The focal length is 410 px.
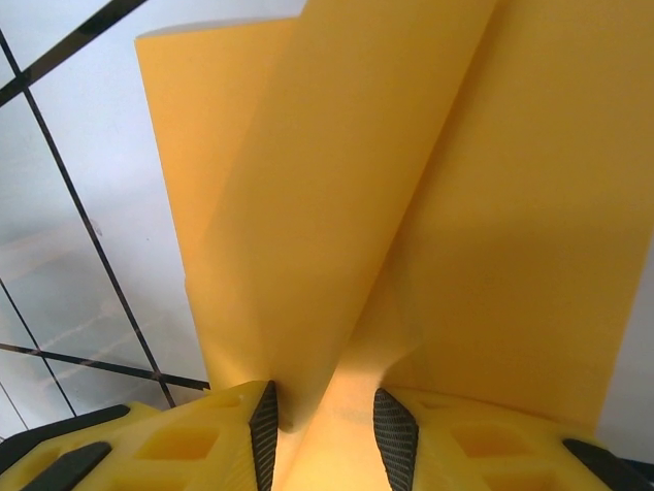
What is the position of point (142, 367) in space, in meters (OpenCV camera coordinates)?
(-0.066, 0.044, 0.145)

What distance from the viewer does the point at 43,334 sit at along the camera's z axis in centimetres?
18.5

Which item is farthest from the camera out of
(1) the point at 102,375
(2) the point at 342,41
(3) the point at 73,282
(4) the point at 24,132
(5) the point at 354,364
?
(1) the point at 102,375

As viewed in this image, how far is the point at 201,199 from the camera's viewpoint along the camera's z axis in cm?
9.3

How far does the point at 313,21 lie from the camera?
0.210ft

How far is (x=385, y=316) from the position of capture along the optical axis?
8.0 cm

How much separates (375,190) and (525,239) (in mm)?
25

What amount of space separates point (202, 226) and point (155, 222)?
19 mm

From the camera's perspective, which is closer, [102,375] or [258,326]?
[258,326]

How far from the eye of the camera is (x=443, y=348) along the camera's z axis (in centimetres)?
7.6

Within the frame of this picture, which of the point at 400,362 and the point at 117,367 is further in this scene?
the point at 117,367

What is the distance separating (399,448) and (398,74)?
2.68 inches

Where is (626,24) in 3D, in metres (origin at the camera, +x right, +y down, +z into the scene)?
(0.034, -0.025, 0.047)

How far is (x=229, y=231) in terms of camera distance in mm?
92

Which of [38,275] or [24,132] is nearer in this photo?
[24,132]

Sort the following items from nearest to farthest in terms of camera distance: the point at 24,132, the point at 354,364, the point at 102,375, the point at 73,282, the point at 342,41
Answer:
1. the point at 342,41
2. the point at 354,364
3. the point at 24,132
4. the point at 73,282
5. the point at 102,375

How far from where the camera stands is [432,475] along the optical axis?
6.1 cm

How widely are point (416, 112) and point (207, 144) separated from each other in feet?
0.15

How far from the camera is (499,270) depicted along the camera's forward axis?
0.07 metres

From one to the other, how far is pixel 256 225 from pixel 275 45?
35 mm

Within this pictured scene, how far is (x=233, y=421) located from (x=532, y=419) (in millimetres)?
51

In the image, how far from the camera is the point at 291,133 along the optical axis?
2.90 inches

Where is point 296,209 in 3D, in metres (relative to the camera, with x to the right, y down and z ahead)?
(-0.006, -0.007, 0.080)
